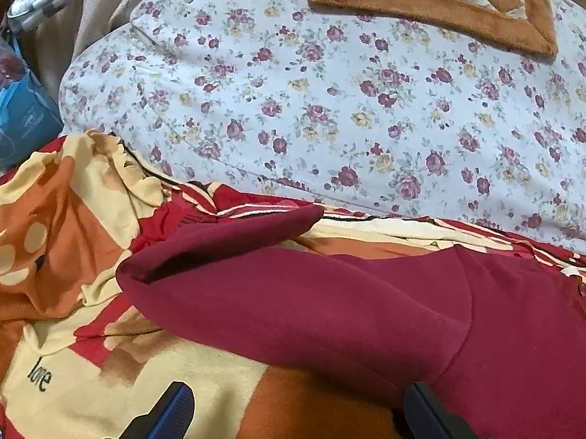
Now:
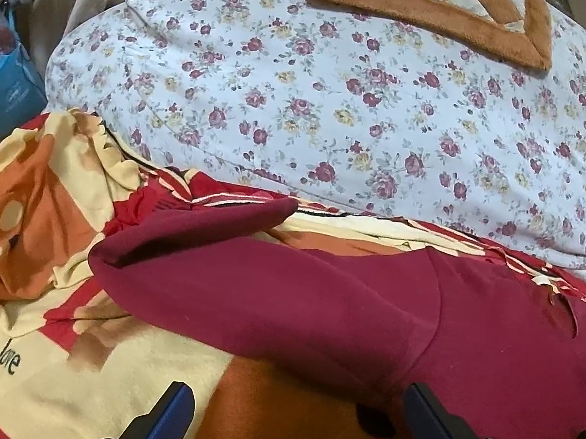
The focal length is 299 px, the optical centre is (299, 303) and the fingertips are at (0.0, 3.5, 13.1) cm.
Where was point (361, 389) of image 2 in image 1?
[396, 393]
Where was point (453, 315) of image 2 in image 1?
[483, 313]
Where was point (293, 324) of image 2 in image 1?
[325, 331]
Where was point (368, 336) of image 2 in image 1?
[401, 339]
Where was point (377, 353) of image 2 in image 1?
[410, 357]
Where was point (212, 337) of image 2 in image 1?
[245, 348]
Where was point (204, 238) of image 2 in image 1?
[232, 249]
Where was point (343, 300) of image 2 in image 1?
[373, 304]
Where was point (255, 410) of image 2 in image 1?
[292, 418]
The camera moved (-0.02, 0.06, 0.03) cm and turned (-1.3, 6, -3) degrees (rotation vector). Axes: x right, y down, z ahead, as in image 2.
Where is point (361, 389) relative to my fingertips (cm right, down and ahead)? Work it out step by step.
In image 1: (396, 393)
Lens distortion: small
With the camera's turn undone = (396, 393) rotated by (1.3, -6, 3) degrees = (357, 387)
Disparity in x = 357 - 361 = -4 px, too small to triangulate
Depth ~ 14.6 cm
Right of the camera ~ 3.2 cm
Down from the camera ~ 4.4 cm
From the fingertips = (right, down, depth) - fingertips = (3.2, 4.4, 14.6) - (0.0, 3.5, 13.1) = (3.2, 0.9, 1.5) cm
Between the fingers? maybe
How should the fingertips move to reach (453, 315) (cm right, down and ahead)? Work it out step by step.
In image 1: (483, 313)
Lens distortion: too large to triangulate
Depth ~ 19.2 cm
Right of the camera ~ 10.9 cm
Down from the camera ~ 0.8 cm
From the fingertips = (right, down, depth) - fingertips = (10.9, 0.8, 19.2) - (0.0, 3.5, 13.1) = (10.9, -2.7, 6.1) cm
Between the fingers? no
